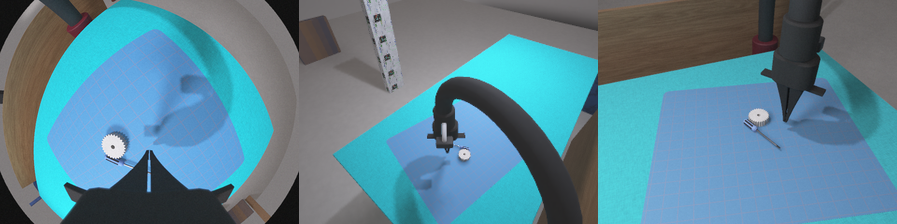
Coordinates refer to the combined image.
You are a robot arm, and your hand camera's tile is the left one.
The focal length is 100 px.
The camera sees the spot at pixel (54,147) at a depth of 19.4 cm.
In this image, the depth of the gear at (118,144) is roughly 16.4 cm.
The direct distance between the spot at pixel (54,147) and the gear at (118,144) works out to 24.4 cm.
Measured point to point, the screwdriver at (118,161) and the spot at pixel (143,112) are 10.7 cm apart.
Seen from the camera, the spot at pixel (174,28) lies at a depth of 16.5 cm.
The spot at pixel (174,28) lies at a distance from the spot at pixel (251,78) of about 166.9 cm.
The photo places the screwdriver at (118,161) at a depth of 16.7 cm.
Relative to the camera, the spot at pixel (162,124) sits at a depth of 17.4 cm.
